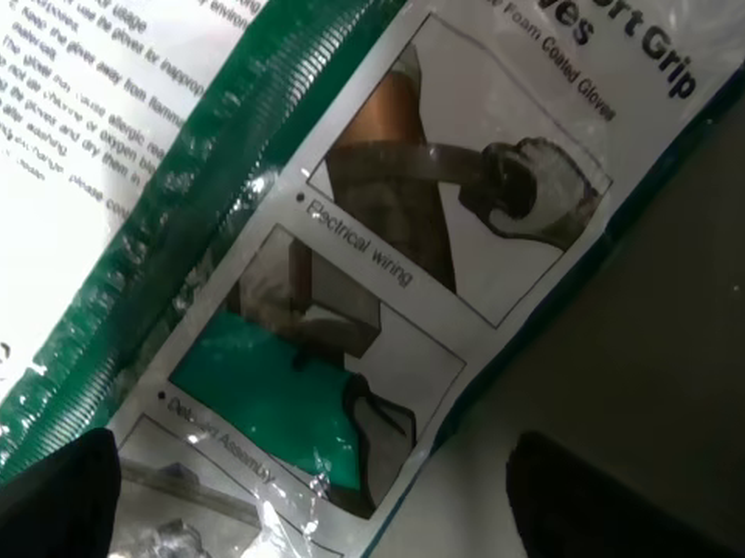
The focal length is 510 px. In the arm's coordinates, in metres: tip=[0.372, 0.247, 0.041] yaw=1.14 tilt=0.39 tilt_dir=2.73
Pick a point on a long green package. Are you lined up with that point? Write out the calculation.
Long green package: at (228, 211)
Where the gripper would land: (305, 432)
Gap right in the image ≈ -0.016 m
Gap up in the image ≈ 0.047 m
Image right, in the arm's axes = (cos(yaw), sin(yaw)) = (cos(1.14), sin(1.14)) = (0.418, 0.909)
Image up, in the arm's axes = (-sin(yaw), cos(yaw)) = (-0.909, 0.418)
Move = gap right × image right + gap up × image up = -0.016 × (0.418, 0.909) + 0.047 × (-0.909, 0.418) = (-0.049, 0.005) m
Target = tip + move = (0.372, 0.247) + (-0.049, 0.005) = (0.323, 0.252) m
Length of the move = √((-0.049)² + 0.005²) = 0.049 m
Lined up (within 0.02 m)? 0.049 ≥ 0.02, so no
